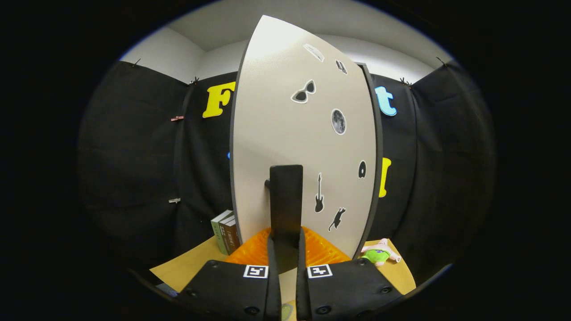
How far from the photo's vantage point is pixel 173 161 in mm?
796

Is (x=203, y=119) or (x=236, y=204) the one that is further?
(x=203, y=119)

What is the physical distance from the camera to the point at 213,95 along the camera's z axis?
0.796 meters

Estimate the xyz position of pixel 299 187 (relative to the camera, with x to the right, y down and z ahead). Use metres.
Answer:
(0.008, 0.020, 0.123)

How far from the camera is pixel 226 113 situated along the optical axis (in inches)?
31.37

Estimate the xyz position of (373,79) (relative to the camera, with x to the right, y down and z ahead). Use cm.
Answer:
(63.4, -75.3, 77.7)

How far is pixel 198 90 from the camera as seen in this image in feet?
2.644

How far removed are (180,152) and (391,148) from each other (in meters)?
1.466

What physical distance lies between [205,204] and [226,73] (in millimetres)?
1086

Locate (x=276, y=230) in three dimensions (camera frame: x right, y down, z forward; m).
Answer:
(-0.011, 0.064, 0.116)

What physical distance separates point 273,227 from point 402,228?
48.26 inches

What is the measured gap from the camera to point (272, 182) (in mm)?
114

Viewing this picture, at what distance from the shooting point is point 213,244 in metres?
0.657

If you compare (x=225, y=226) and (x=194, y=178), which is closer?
(x=225, y=226)

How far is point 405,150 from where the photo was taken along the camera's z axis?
2.622 feet

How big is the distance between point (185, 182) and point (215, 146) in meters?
0.388

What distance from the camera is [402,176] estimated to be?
0.819 metres

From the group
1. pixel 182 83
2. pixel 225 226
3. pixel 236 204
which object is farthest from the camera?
pixel 182 83

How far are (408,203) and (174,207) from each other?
172.7 cm

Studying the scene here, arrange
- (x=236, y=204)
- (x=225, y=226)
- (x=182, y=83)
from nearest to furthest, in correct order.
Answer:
1. (x=236, y=204)
2. (x=225, y=226)
3. (x=182, y=83)

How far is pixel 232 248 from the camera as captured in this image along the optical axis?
1.804 ft

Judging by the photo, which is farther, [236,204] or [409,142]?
[409,142]

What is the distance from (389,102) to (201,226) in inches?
68.85
